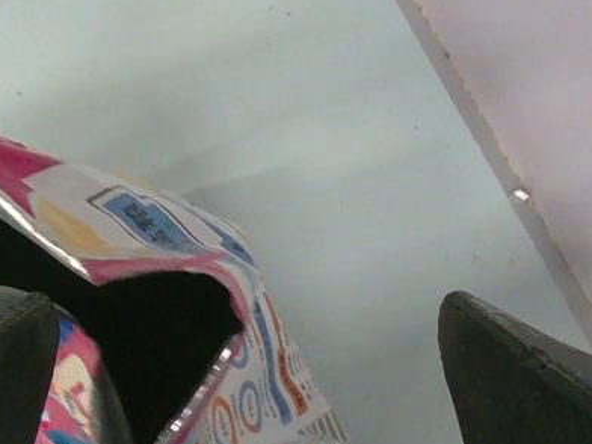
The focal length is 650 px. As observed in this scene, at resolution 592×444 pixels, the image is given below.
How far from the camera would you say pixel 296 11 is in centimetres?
56.9

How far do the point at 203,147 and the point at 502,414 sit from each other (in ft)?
1.345

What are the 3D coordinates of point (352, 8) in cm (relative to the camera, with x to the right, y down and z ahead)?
(4.9, -19.0, 58.5)

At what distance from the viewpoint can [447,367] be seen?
0.145 meters

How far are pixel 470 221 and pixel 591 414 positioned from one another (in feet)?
1.525

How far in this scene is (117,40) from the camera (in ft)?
1.683

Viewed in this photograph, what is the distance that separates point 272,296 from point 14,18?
298 mm

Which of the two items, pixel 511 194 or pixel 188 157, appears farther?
pixel 511 194

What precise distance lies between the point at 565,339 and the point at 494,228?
101 millimetres

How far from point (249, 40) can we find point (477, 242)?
25.0 cm

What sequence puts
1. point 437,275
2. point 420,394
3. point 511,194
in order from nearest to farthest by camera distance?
point 420,394 → point 437,275 → point 511,194

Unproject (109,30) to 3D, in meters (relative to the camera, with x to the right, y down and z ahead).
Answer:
(-0.151, -0.154, 0.514)

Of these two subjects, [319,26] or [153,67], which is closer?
[153,67]

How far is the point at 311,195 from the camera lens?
0.509 metres

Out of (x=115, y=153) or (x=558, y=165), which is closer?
(x=115, y=153)

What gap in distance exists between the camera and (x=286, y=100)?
20.98 inches

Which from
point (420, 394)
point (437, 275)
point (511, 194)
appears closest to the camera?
point (420, 394)

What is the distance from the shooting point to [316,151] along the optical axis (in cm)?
52.3

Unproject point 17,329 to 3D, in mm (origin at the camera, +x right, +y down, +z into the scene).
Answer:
(-54, 21, 122)

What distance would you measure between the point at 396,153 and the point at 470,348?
424 millimetres

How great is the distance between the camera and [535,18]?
505 mm

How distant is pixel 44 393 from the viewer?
5.43 inches

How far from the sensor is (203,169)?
19.41 inches
